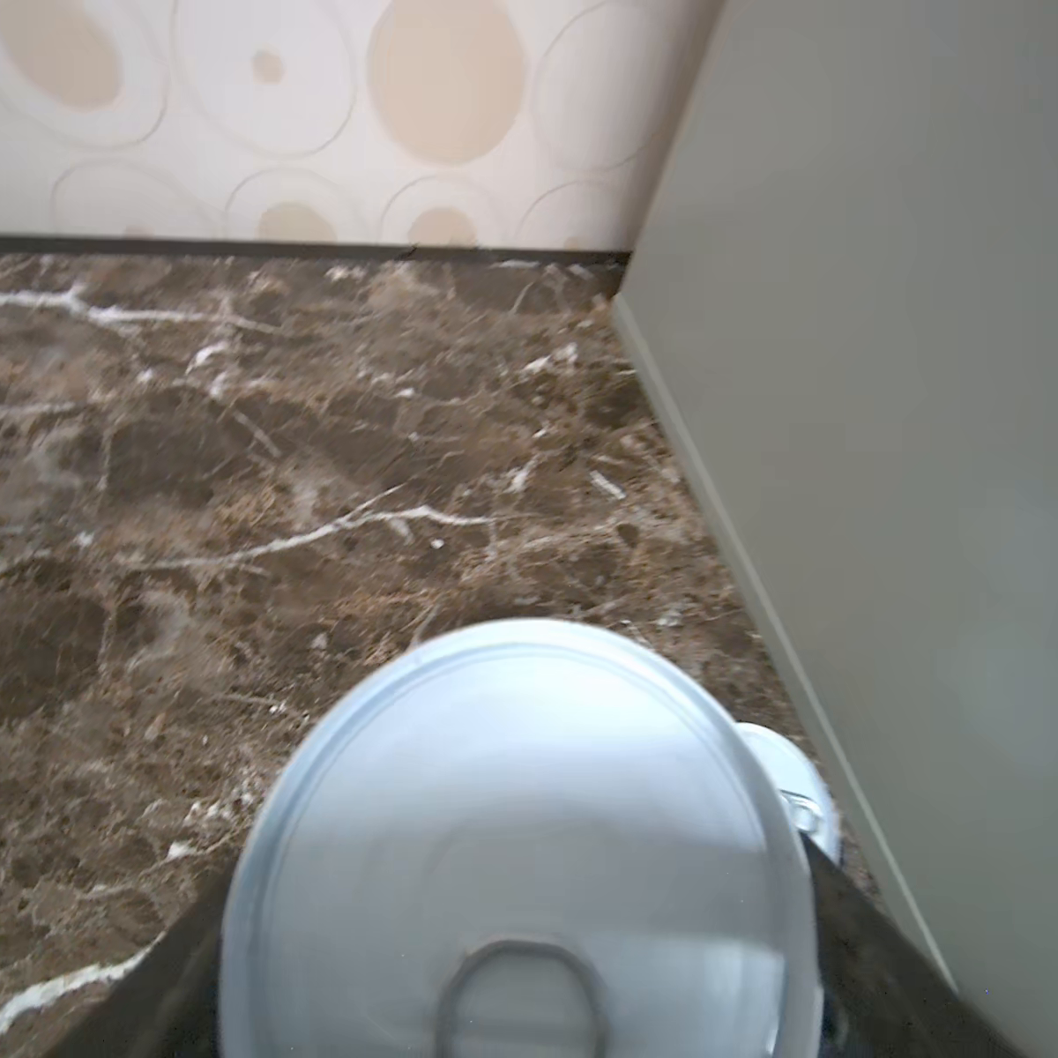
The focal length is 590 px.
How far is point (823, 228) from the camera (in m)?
0.260
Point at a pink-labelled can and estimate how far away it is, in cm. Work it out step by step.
Location: (514, 851)
Endpoints: (248, 838), (800, 838)
Size in pixels = 800 - 248 = 552 px
Physical size: about 7.2 cm
Depth = focal length * physical size / size in pixels = 590 * 7.2 / 552 = 7.7 cm
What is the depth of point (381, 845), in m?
0.074
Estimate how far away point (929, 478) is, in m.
0.238
